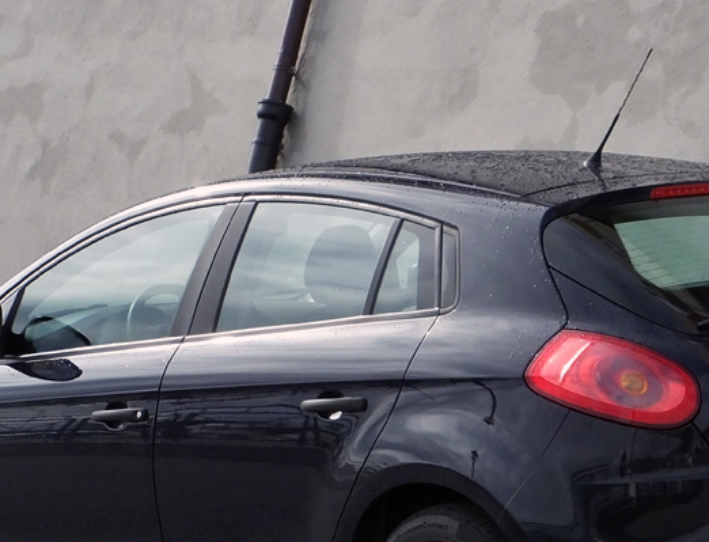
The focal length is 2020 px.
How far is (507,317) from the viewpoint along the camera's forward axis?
5312 mm

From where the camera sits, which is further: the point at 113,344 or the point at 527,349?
the point at 113,344

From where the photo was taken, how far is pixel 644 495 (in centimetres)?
499

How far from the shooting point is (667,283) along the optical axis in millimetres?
5263

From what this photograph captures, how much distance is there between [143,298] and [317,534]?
1141mm

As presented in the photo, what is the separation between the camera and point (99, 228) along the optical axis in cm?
660

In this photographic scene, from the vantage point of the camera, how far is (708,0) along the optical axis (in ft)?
28.0

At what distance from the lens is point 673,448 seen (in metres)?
4.99

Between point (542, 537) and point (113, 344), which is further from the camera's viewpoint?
point (113, 344)

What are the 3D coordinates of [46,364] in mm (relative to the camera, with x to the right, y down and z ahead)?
(-988, 302, 6496)

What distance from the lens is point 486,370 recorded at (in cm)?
525

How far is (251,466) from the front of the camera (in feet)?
18.9

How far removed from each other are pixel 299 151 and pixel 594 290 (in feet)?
17.1

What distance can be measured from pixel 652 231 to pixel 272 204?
1.25m

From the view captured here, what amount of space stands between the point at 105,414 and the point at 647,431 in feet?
6.24

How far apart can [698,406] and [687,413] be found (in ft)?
0.11

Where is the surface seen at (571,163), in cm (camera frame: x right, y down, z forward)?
(65, -32, 604)

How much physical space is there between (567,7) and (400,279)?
12.2ft

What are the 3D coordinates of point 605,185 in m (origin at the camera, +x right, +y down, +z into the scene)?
(0.70, -0.24, 5.62)

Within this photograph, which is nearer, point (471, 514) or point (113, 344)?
point (471, 514)

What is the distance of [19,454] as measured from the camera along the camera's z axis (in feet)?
21.2
